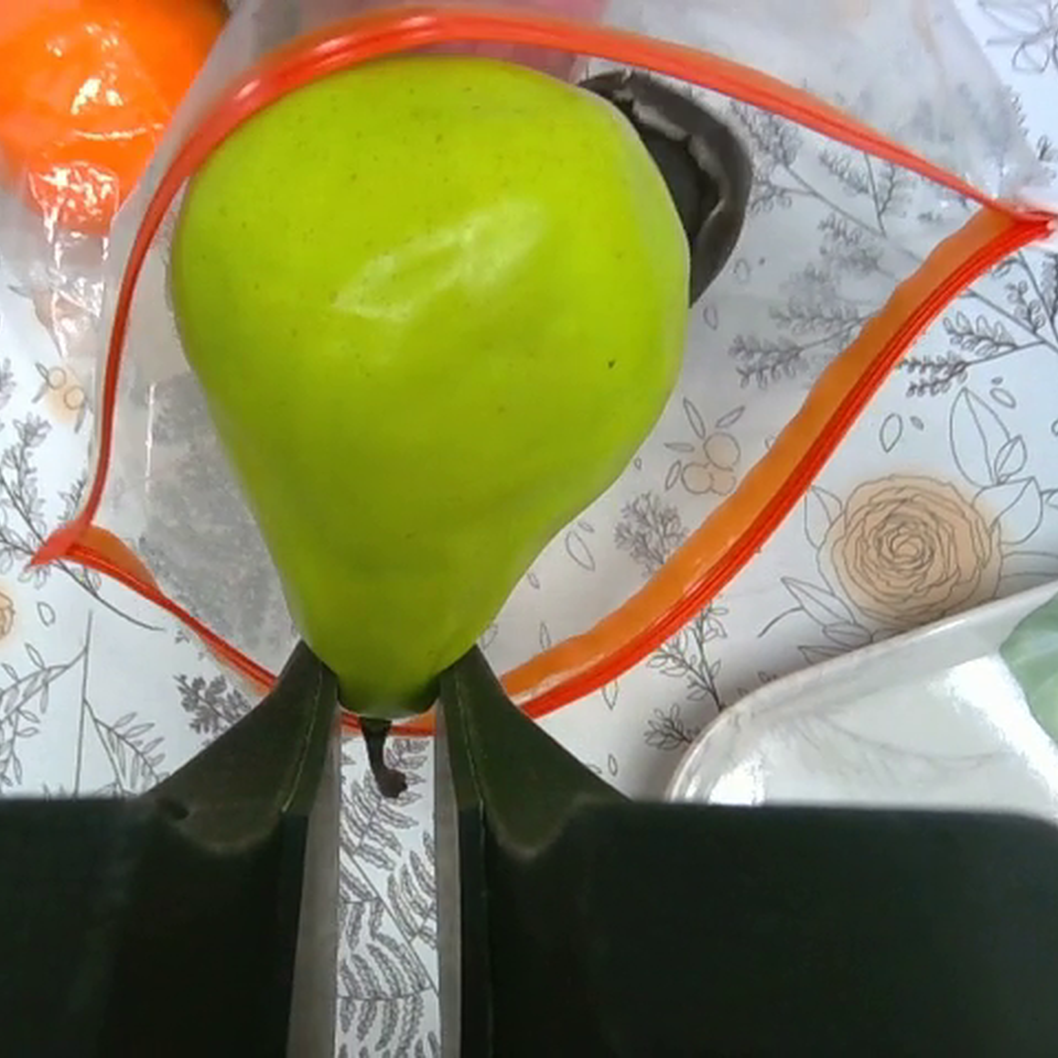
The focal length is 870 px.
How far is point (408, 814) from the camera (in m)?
0.219
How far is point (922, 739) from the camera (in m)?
0.201
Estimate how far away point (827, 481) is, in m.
0.219
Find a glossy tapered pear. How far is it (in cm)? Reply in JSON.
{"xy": [424, 331], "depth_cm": 8.9}
